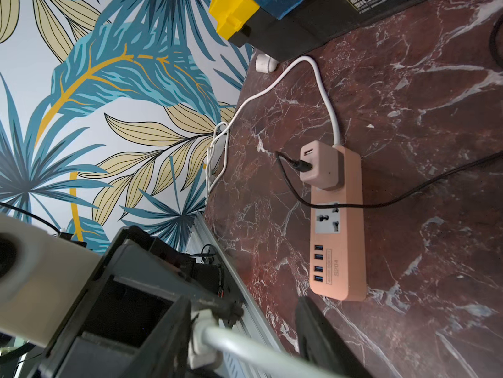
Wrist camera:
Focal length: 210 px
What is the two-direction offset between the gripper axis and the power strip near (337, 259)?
Right by 9.8 cm; down by 7.7 cm
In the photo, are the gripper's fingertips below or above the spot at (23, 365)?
Above
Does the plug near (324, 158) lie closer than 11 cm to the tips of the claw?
Nope
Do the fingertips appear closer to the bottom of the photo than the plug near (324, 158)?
Yep
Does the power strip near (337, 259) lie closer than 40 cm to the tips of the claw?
Yep
